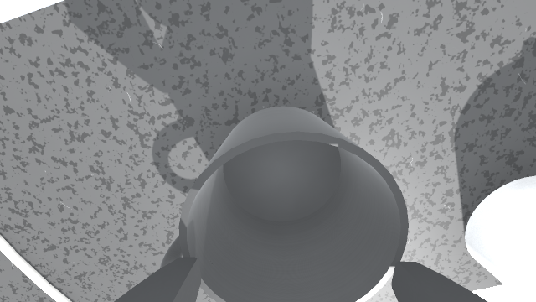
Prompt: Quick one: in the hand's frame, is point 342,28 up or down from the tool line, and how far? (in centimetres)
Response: 10.3 cm up

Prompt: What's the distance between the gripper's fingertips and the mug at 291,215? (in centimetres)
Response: 8.4 cm

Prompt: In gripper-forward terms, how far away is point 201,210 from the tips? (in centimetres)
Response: 2.3 cm

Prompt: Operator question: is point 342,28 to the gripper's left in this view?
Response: no

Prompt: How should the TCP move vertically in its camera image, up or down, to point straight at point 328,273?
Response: down

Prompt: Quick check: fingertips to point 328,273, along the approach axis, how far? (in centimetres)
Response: 2.5 cm

